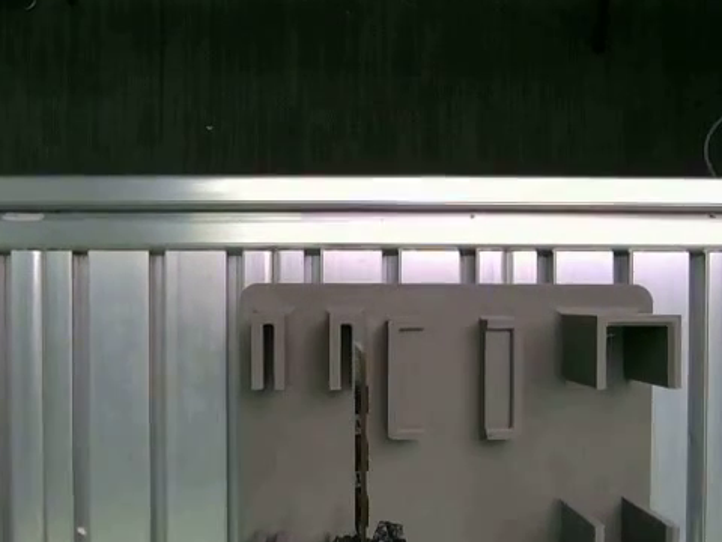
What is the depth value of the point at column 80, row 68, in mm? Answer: Approximately 1082 millimetres.
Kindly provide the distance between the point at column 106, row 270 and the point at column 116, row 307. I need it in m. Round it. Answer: They're about 0.02 metres apart.
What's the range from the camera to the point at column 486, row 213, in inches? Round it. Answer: The camera is 12 inches from the point at column 486, row 213.
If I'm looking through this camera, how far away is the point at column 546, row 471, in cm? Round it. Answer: Roughly 30 centimetres from the viewpoint.
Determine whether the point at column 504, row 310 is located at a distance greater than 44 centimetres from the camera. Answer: No
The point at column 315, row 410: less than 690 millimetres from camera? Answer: Yes
